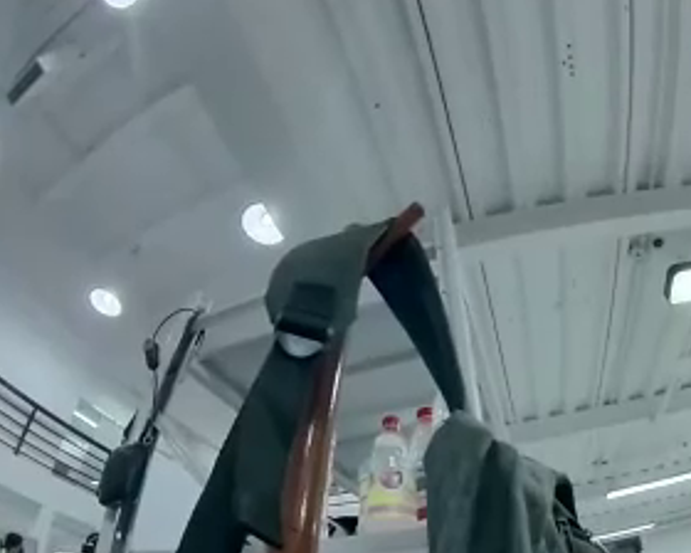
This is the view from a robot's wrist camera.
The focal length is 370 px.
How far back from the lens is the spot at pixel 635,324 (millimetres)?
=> ~1861 mm
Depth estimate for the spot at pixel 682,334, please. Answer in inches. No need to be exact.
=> ~72 in
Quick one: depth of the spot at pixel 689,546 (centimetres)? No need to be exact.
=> ~254 cm
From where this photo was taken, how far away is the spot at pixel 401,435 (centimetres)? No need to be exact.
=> ~52 cm
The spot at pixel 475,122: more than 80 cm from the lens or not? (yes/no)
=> Yes
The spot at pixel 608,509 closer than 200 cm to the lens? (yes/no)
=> No
